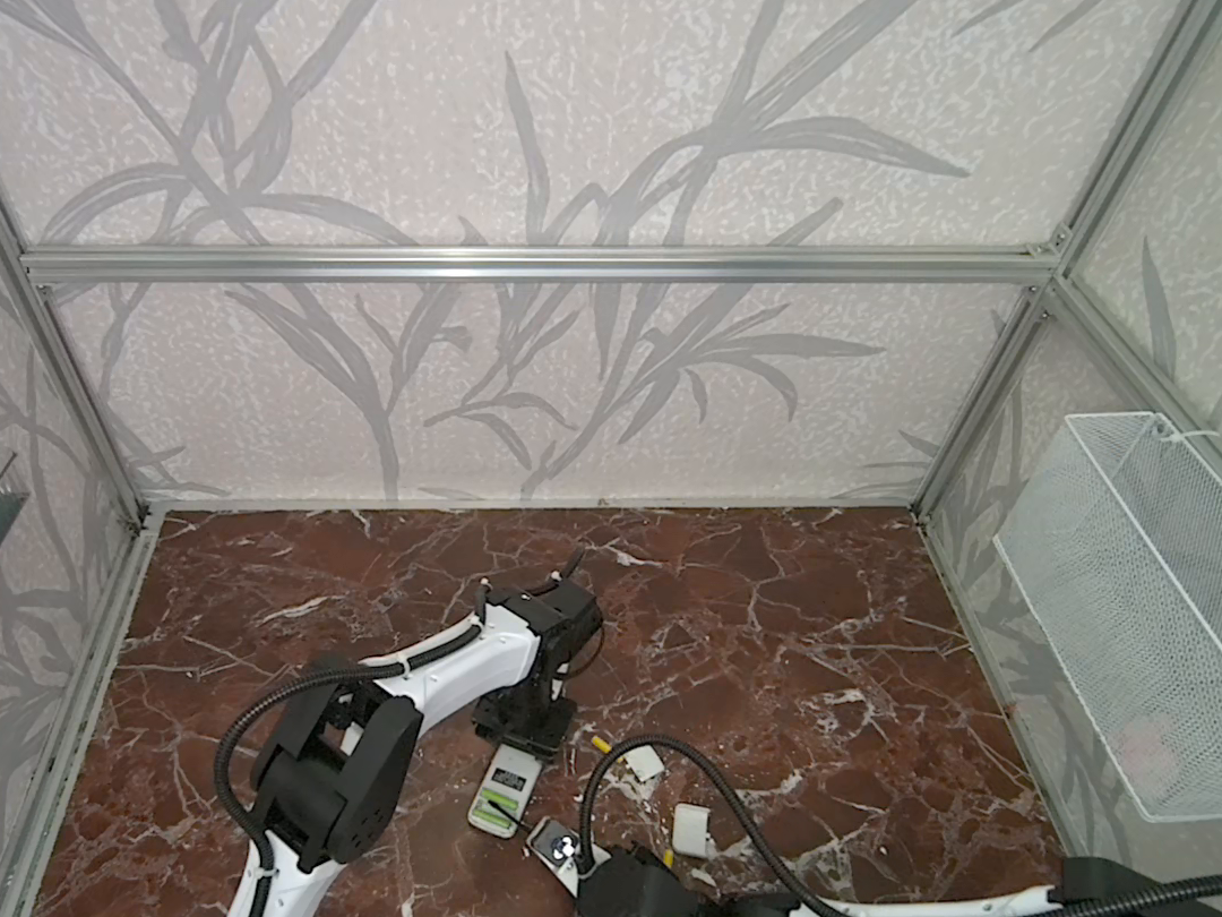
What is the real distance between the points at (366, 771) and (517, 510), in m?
0.73
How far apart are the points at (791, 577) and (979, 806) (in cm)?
36.8
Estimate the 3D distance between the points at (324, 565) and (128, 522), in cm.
33.4
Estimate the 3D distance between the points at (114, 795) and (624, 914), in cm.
63.1
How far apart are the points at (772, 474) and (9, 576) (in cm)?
104.9
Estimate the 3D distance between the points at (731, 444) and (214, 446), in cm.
75.3
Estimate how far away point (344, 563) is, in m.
1.19
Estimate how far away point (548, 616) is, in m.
0.76
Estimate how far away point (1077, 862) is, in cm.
48.1
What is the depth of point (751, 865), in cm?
90.5
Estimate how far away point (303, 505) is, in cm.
128.4
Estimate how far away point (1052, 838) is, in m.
0.93
